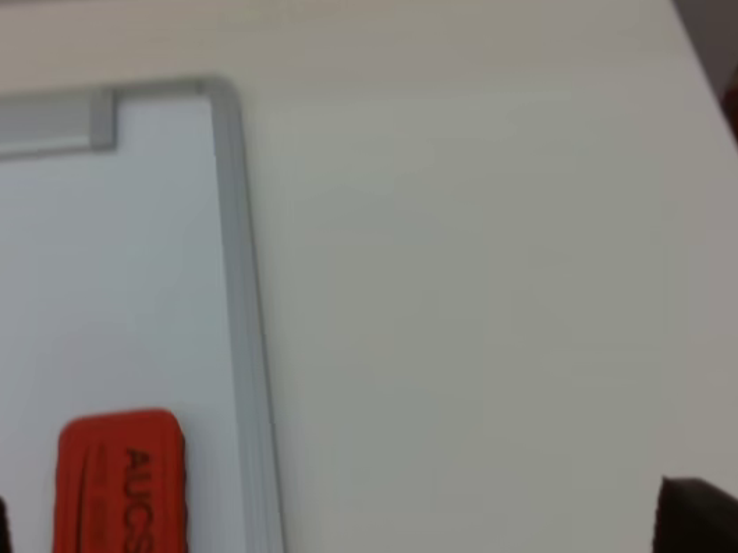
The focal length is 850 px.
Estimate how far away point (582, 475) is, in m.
0.39
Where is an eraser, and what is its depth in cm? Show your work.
Location: (123, 524)
Edges: (53, 527), (185, 527)
Span in pixels = 185 − 53 = 132 px
Physical span ≈ 5.5 cm
Depth = focal length × physical span / span in pixels = 850 × 5.5 / 132 = 35.4 cm
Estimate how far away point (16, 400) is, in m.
0.41
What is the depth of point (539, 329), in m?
0.43
